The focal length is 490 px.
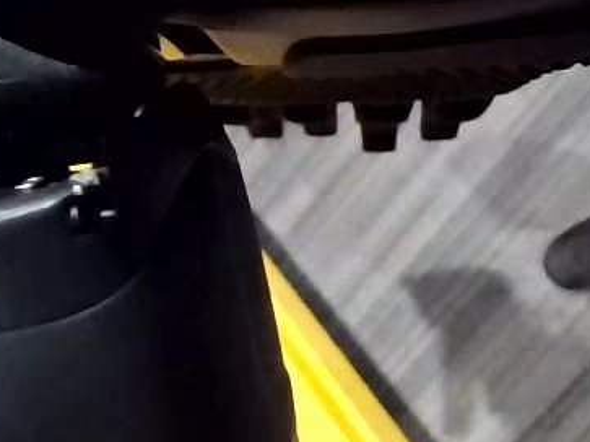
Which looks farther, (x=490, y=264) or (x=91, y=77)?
(x=490, y=264)

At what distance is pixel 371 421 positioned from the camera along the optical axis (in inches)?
21.49

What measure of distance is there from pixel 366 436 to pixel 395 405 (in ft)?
0.34

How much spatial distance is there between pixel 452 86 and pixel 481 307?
58.3 cm

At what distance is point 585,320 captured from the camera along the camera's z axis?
0.55 meters

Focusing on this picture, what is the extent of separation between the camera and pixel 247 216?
0.08 meters

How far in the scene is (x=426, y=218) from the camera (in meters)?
0.64

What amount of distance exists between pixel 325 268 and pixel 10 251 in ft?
2.16

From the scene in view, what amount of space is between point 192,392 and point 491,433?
2.003ft

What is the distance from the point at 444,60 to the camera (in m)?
0.06

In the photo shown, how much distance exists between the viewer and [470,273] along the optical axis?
61.2 centimetres

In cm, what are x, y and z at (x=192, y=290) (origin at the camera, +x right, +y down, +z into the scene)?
(-1.3, 0.9, 6.3)

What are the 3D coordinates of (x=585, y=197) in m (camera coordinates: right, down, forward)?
(0.334, -0.028, 0.562)

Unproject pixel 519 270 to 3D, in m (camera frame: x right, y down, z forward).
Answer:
(0.265, 0.058, 0.587)

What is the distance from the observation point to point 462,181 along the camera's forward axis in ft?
2.06

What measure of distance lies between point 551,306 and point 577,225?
0.10m

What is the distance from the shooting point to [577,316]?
553 millimetres

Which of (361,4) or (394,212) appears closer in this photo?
(361,4)

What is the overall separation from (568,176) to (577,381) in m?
0.23

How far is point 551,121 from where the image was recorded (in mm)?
586

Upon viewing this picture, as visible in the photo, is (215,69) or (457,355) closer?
(215,69)
